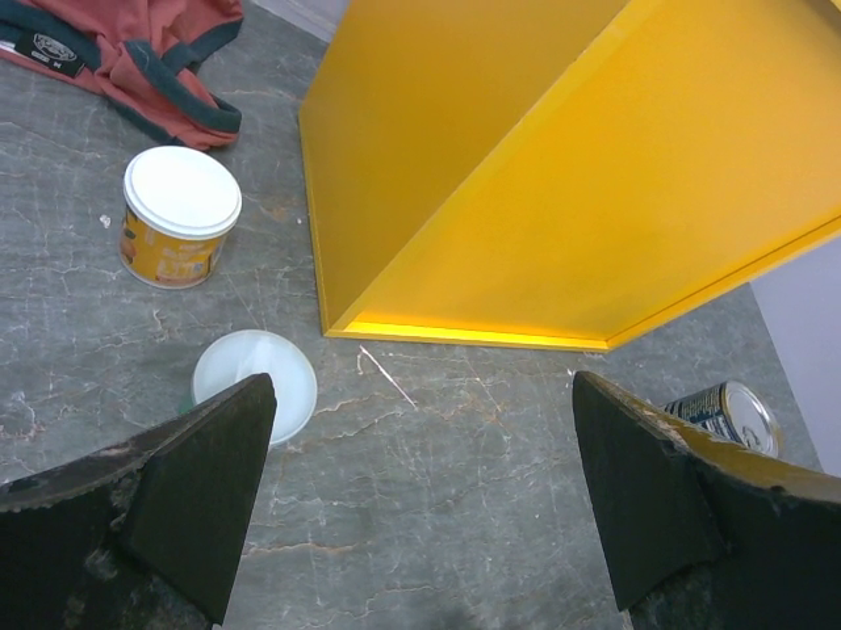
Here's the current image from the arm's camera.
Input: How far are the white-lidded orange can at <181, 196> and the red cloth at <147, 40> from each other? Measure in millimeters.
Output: ~145 mm
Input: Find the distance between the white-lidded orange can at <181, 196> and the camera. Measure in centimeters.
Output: Estimated at 30.6 cm.
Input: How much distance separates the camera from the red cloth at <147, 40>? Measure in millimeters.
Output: Roughly 361 mm from the viewpoint.
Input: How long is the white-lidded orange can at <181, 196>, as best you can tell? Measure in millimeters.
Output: Best guess, 92 mm.
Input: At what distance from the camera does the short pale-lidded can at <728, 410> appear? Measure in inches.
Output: It's about 18.3 in away.
